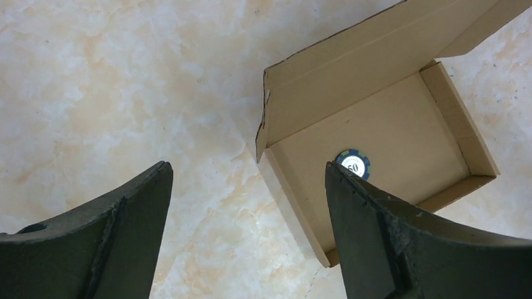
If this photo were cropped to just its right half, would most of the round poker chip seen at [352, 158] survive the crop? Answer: Yes
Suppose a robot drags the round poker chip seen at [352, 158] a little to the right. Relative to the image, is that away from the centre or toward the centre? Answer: Away from the centre
